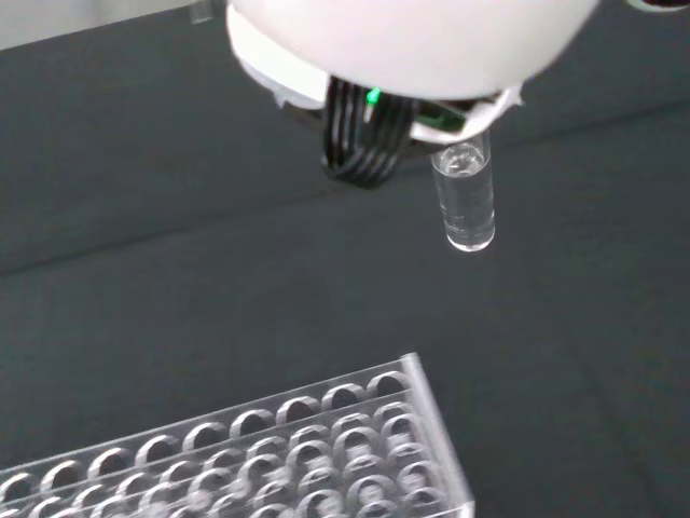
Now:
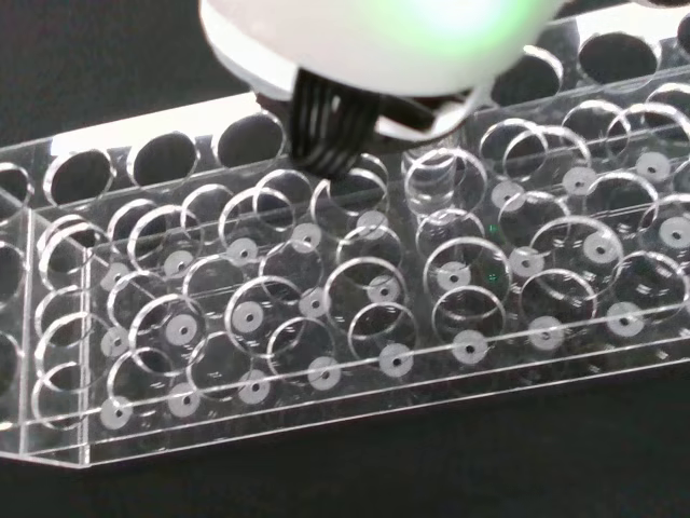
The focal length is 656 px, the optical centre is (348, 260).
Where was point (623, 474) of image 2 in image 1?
out of view
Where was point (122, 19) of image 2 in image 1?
[39, 368]
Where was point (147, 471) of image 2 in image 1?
out of view
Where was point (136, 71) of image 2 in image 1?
[47, 404]
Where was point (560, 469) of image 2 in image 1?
out of view
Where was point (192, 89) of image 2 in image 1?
[84, 414]
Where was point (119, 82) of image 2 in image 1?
[35, 413]
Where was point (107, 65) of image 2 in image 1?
[27, 401]
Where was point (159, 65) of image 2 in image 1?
[62, 399]
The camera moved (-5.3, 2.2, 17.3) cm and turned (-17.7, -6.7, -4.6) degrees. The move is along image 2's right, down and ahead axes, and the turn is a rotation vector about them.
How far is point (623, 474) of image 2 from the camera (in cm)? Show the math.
Match in image 1: out of view, so can't triangulate
Depth by eye ≈ 19.4 cm
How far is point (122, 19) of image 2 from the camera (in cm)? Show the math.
Match in image 1: (39, 368)
Lens distortion: small
Without the rotation = (39, 368) rotated by (17.7, 6.7, 4.6) degrees = (129, 142)
Disparity in y = 142 - 19 = 123 px
Pixels from centre = 142 - 260 = -118 px
Depth = (focal length * move down - pixels from centre * move ahead) / disparity = (656 * 2.2 - (-118) * 17.3) / 123 = (1443.2 - (-2041.4)) / 123 = 3484.6 / 123 = 28.3 cm
